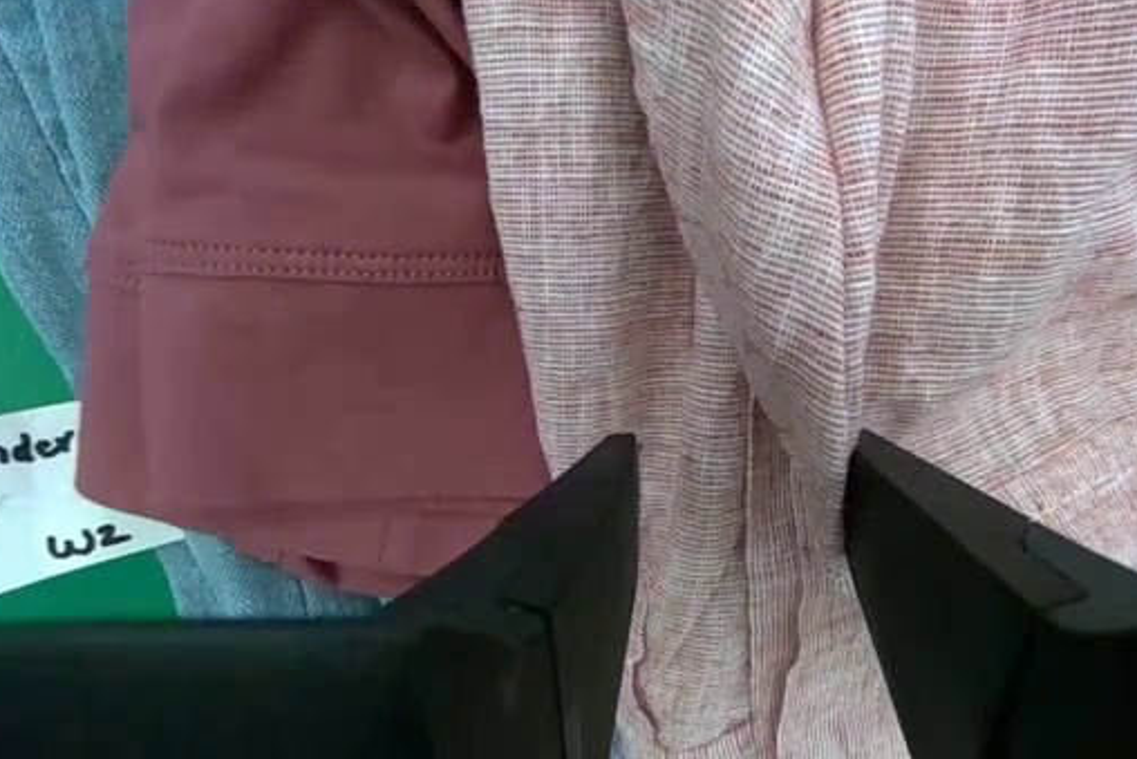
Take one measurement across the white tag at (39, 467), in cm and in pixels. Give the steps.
Physical size ≈ 3.5 cm
Edge pixels: (22, 410), (70, 571)
Apparent size = √((70 − 22)² + (571 − 410)²) = 168 px
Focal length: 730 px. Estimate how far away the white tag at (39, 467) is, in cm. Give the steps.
Depth = focal length × physical size / apparent size = 730 × 3.5 / 168 = 15.2 cm
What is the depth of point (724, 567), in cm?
12.4
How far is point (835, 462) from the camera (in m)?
0.100
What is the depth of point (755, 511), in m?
0.122
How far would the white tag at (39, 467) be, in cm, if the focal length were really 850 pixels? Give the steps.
Depth = focal length × physical size / apparent size = 850 × 3.5 / 168 = 17.7 cm
